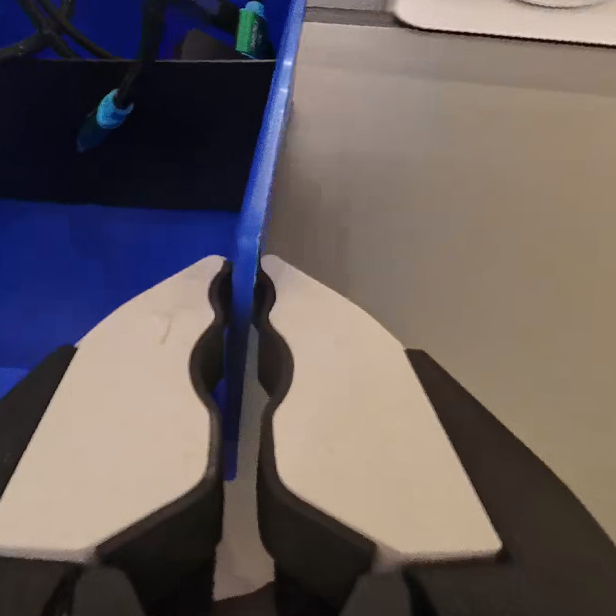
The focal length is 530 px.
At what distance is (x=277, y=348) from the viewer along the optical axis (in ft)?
0.322

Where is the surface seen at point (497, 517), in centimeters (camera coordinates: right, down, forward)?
(2.3, 2.6, 7.1)

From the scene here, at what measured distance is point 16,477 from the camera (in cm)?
6.7

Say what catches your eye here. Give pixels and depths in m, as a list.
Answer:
- blue plug [108, 112]: 0.207 m

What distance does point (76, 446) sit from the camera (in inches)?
2.84

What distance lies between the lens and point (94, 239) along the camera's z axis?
0.241 metres

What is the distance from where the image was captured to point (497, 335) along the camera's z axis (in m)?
0.245

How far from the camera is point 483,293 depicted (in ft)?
0.847

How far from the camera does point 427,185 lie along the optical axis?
0.993 feet

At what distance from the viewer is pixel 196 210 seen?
0.256 meters
